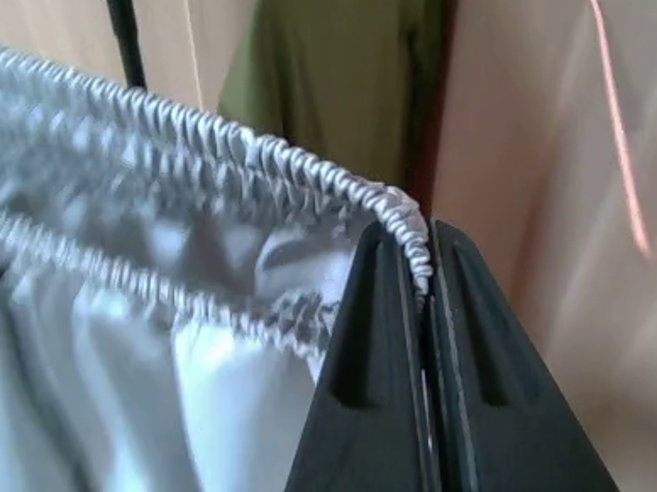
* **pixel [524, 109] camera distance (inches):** 21.8
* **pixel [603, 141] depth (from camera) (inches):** 21.0
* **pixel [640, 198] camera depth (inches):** 21.4
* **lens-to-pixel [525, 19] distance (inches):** 19.7
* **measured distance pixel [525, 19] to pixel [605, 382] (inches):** 19.5
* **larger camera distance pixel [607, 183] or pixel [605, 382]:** pixel [605, 382]
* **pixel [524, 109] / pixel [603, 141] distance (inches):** 3.4
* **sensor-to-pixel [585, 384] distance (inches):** 29.3
